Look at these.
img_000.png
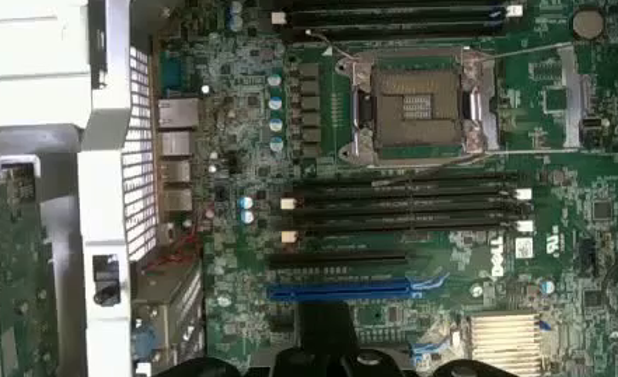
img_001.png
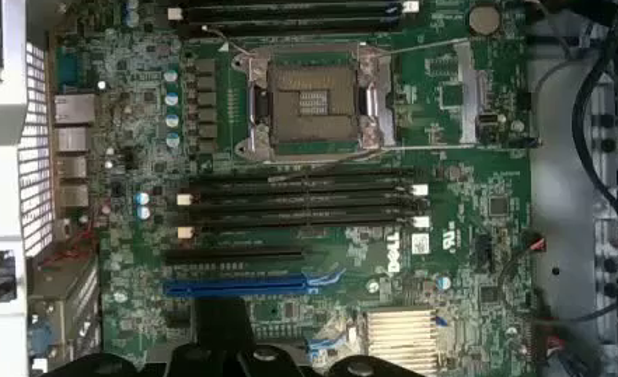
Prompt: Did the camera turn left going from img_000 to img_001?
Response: no

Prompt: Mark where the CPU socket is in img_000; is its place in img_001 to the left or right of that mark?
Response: left

